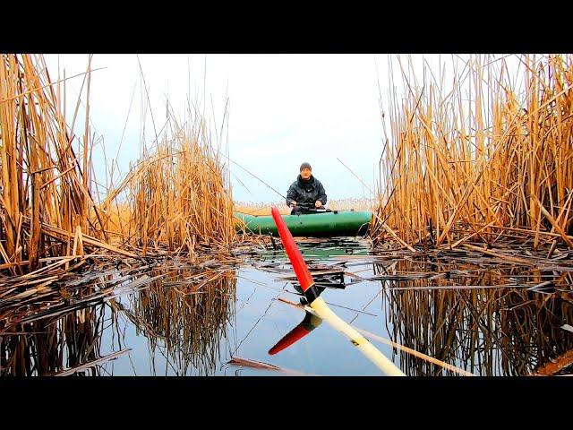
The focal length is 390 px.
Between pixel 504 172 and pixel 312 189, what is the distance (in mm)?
5340

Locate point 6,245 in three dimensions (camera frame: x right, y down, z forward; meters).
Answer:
(-1.03, 0.11, 1.44)

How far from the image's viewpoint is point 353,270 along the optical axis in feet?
6.17

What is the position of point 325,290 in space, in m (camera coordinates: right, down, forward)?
(0.14, 0.27, 1.38)

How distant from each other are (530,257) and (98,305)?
5.69ft

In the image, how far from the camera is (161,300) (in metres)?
1.26

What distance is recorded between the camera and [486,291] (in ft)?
3.90

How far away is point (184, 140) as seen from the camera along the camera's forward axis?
3.04m

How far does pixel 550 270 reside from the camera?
1433mm

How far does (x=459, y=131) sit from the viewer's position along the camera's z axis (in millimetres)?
2266

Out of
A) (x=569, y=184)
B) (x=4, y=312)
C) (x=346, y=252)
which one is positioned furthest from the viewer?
(x=346, y=252)

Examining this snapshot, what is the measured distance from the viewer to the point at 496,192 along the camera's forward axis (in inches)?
91.0

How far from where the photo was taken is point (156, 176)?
2797mm

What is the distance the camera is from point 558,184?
6.11 ft

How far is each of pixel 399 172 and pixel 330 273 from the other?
111 cm

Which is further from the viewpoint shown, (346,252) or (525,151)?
(346,252)

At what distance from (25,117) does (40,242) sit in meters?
0.49

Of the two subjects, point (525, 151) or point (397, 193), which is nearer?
point (525, 151)

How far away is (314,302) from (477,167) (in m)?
1.75

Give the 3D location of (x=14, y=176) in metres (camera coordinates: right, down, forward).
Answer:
(-0.95, -0.13, 1.37)

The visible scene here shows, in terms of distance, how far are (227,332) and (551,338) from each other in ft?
2.19

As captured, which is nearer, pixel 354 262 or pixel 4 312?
pixel 4 312

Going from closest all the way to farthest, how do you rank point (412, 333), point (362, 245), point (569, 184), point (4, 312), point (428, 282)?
1. point (412, 333)
2. point (4, 312)
3. point (428, 282)
4. point (569, 184)
5. point (362, 245)
